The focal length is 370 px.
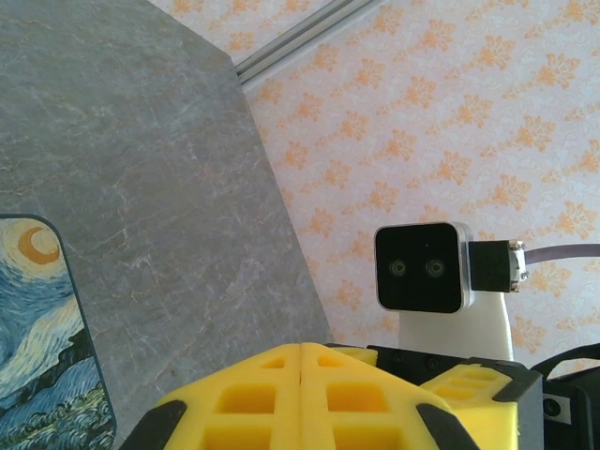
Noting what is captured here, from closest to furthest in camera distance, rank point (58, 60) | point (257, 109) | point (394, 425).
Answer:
point (394, 425), point (58, 60), point (257, 109)

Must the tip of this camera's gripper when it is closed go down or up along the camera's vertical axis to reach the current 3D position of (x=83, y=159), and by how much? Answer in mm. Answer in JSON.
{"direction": "up", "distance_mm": 93}

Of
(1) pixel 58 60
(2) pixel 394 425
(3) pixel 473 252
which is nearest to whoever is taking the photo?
(2) pixel 394 425

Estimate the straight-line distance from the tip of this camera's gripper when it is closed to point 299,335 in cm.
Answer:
45.9

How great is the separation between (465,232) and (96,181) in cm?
30.1

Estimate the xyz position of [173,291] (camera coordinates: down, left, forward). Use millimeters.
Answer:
(63, 118, 356)

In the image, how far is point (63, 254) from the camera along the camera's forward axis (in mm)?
195

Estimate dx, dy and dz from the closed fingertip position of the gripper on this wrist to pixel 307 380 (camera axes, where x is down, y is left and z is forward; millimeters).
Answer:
(-5, -1, -22)

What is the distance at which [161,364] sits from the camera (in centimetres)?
31.3

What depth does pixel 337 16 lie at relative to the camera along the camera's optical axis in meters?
0.654

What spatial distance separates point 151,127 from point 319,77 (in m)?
0.388

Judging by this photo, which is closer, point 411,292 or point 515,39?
point 411,292

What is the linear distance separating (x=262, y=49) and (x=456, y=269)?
67.2 centimetres

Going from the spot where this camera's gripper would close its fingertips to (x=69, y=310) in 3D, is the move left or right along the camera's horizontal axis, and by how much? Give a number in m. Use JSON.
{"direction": "left", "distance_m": 0.117}

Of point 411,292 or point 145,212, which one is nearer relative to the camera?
point 411,292

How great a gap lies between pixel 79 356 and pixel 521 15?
707 millimetres

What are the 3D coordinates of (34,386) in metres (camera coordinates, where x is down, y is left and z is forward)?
(0.071, 0.116, 0.162)

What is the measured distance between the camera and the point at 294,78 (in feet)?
2.357

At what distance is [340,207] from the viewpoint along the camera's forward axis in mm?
684

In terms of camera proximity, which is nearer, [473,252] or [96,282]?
[473,252]

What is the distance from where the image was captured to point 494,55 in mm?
576

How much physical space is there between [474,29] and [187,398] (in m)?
0.697

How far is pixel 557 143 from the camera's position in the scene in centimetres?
54.4

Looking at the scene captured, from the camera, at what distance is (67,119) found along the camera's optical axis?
321 mm

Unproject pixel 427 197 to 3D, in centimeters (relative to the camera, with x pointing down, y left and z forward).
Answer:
(-4.8, -22.3, 62.0)

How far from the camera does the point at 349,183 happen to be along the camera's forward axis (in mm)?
677

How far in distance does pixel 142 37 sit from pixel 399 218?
473 mm
